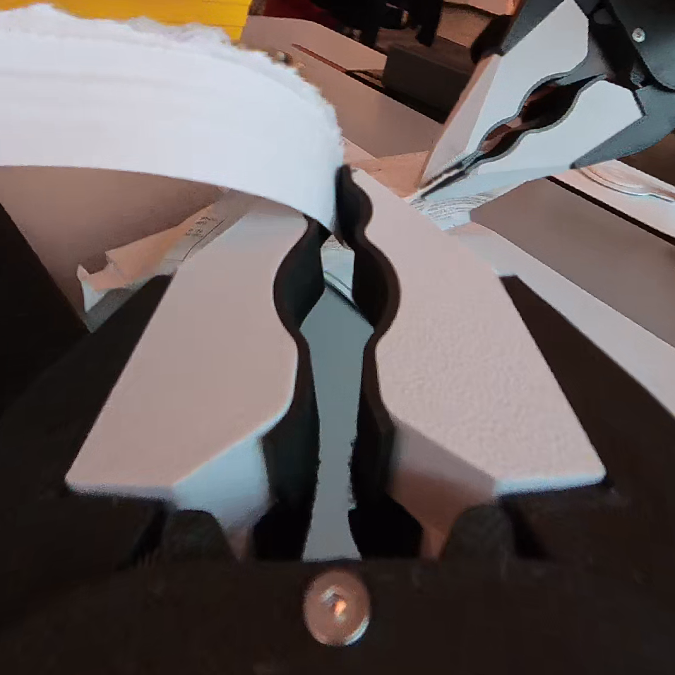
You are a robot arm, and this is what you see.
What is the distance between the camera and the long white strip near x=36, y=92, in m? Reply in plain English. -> Relative to the camera, the long white strip near x=36, y=92 sits at a depth of 0.087m.
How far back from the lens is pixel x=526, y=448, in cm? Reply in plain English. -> In camera coordinates, pixel x=526, y=448 has a depth of 7.2cm.
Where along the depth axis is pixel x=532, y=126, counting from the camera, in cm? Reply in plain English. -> The camera sees pixel x=532, y=126 at a depth of 24.4cm.
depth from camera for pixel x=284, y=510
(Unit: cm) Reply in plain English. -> The camera is separated from pixel x=284, y=510 by 22.8cm.
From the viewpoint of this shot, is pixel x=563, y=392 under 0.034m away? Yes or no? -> no
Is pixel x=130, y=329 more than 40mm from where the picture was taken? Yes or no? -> yes
